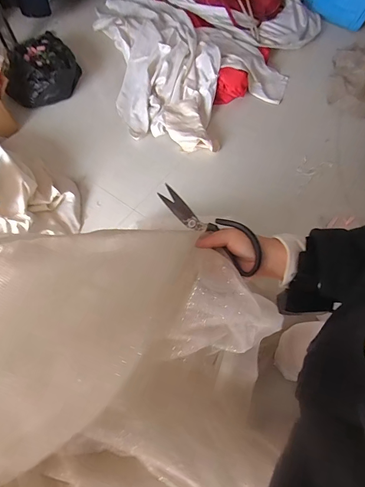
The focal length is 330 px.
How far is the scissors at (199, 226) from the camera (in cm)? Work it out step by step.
Edge pixels: (165, 184), (260, 267)
Real span across the view ≈ 18.3 cm
Span in the image = sqrt((260 - 165)^2 + (267 - 184)^2) = 126 px
Distance from the camera = focal length * real span / span in the image = 330 * 18.3 / 126 = 47.9 cm
